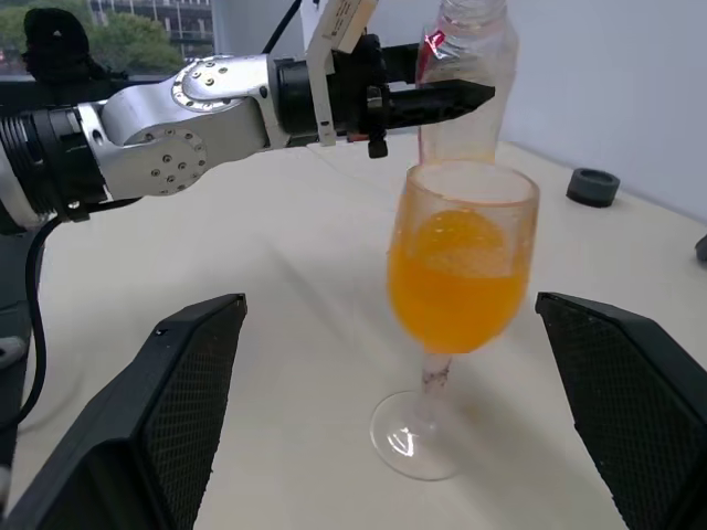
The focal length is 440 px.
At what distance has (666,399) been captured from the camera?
0.207 feet

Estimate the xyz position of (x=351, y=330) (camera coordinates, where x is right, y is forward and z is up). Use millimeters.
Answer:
(1, 376, -54)

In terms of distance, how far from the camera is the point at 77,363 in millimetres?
328

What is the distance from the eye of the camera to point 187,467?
0.070 meters

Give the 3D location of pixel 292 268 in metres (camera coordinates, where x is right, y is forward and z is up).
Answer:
(-0.060, 0.450, -0.001)

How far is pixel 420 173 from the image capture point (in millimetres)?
214

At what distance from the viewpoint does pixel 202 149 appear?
10.65 inches

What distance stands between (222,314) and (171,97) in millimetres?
222

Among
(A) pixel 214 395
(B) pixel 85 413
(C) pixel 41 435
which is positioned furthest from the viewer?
(C) pixel 41 435

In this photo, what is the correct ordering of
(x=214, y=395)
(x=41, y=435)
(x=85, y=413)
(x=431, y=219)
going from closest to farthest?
(x=85, y=413), (x=214, y=395), (x=431, y=219), (x=41, y=435)

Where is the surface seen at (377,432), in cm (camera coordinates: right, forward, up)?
(1.8, 29.1, -11.0)

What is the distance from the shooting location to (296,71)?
0.874 feet

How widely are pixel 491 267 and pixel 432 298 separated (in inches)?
1.17

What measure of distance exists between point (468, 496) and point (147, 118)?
0.961ft

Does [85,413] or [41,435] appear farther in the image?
[41,435]

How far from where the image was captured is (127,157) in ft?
0.846

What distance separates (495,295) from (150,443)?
169 millimetres

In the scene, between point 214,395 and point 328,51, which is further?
point 328,51

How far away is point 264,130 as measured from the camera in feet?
0.921

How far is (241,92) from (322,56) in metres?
0.058

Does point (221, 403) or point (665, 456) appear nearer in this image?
point (665, 456)

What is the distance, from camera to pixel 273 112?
269 mm

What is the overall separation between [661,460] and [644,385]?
11 millimetres
